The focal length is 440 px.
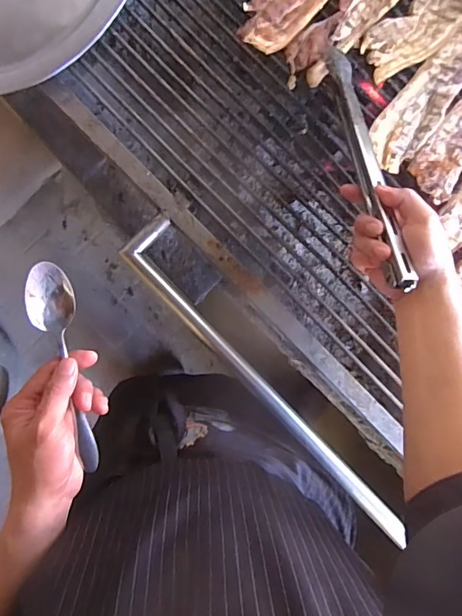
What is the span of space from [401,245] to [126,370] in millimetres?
1095

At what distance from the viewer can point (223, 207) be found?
57.6 cm

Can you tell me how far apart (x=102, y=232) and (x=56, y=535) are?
116.1 centimetres

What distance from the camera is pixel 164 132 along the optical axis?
0.573 metres

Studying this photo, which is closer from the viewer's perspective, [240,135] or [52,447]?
[52,447]

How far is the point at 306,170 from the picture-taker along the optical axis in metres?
0.590

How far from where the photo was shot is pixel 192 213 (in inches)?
22.43

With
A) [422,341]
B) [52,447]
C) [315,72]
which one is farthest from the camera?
[315,72]

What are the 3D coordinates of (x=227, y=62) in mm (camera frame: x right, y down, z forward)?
(-6, -330, 590)

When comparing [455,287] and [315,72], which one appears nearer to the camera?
[455,287]

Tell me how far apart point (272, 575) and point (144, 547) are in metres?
0.097

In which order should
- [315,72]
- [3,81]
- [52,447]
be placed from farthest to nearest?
[315,72] > [3,81] > [52,447]

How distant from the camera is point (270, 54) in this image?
1.949 ft

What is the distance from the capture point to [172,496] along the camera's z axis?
383mm

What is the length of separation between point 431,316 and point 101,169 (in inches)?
19.55

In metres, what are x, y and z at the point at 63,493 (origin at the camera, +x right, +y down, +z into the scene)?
(-0.146, 0.160, 0.372)

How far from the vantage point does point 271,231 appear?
586 millimetres

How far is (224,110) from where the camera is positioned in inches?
22.91

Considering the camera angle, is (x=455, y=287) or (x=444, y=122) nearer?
(x=455, y=287)

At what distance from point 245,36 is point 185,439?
53.3cm

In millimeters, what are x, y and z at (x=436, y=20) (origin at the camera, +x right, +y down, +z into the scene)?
(273, -387, 616)

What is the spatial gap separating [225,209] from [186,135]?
0.364ft

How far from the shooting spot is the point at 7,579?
343 millimetres
